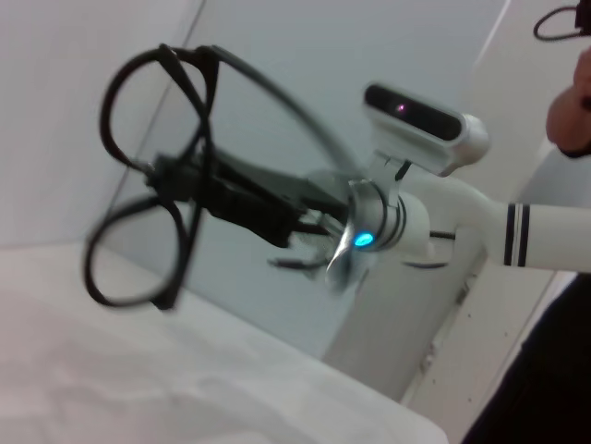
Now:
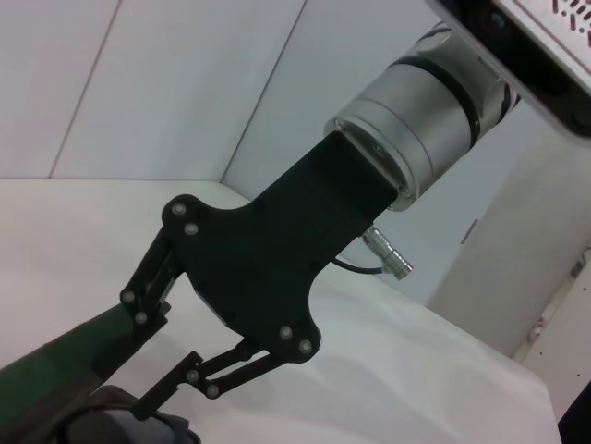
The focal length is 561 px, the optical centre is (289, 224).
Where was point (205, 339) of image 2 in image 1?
out of view
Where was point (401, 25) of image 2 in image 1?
[280, 73]
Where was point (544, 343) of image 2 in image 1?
[436, 371]
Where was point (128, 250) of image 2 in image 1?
out of view
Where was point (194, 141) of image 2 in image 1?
[57, 200]
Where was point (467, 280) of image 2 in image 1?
[361, 315]
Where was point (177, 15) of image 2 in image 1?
[25, 66]
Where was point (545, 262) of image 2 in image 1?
[431, 291]
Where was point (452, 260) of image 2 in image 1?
[346, 312]
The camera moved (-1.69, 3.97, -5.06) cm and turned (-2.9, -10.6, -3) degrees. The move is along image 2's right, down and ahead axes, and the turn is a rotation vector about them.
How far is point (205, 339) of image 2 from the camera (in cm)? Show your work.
In image 1: out of view, so can't triangulate
Depth ≈ 44.1 cm
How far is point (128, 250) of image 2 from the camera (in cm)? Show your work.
In image 1: out of view, so can't triangulate
Depth ≈ 51.9 cm
